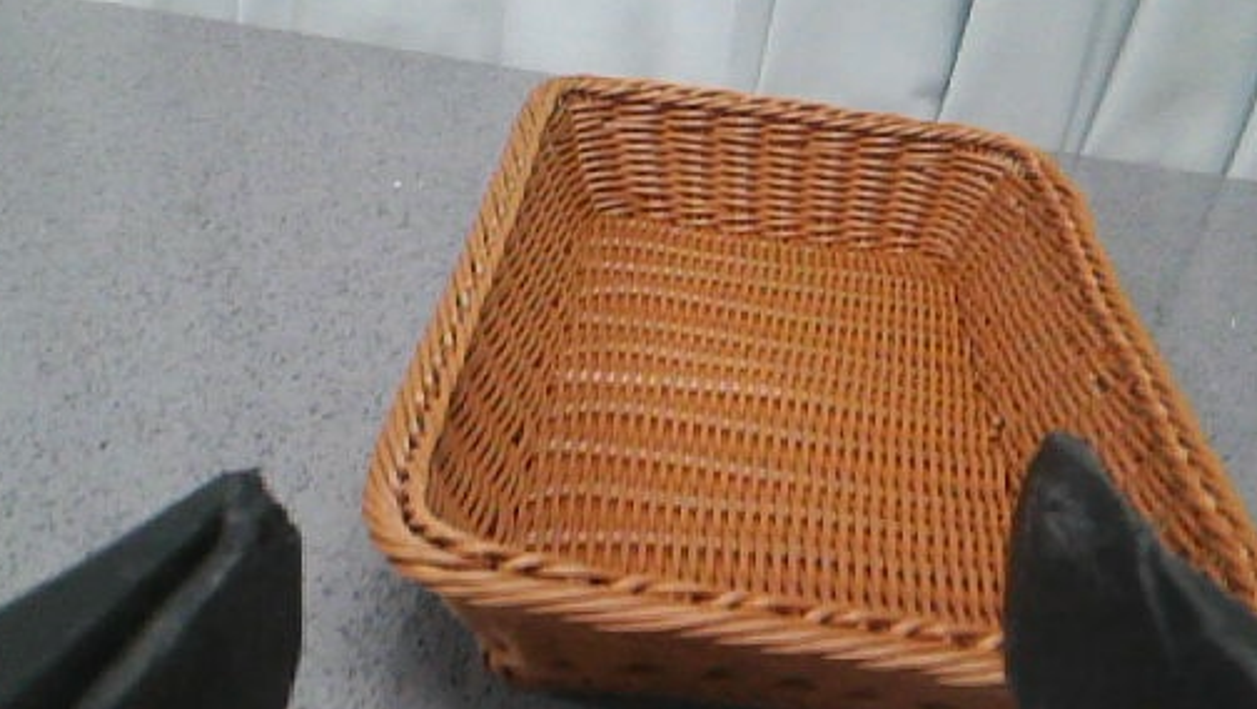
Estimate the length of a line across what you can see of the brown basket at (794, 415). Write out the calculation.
True size ≈ 24.6 cm
Edges: (412, 363), (1213, 453)
Apparent size = √((1213 - 412)² + (453 - 363)²) = 806 px
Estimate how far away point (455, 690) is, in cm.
33.8
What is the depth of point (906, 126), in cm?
57.4
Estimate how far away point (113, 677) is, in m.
0.078
